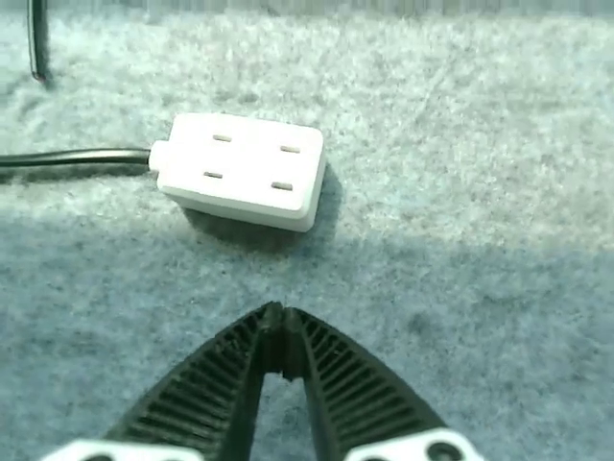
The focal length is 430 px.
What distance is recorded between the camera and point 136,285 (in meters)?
0.14

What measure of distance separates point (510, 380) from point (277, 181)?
0.10 m

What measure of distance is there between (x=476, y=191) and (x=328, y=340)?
79 millimetres

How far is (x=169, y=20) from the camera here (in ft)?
0.53

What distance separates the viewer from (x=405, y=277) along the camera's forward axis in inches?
5.64

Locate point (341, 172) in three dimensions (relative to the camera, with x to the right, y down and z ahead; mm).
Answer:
(8, -21, 150)

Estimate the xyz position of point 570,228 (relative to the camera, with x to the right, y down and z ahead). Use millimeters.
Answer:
(85, -1, 146)

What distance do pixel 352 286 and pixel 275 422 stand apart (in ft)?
0.16

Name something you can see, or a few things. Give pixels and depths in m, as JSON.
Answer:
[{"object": "flat white socket block", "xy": [242, 172], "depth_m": 0.132}]

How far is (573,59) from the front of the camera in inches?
6.25

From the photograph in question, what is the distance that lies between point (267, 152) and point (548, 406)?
118mm

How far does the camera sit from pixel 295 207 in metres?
0.13

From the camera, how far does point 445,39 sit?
16.0 centimetres

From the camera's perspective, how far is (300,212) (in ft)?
0.43

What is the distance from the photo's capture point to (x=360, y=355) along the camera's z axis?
99mm

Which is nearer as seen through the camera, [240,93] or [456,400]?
[456,400]
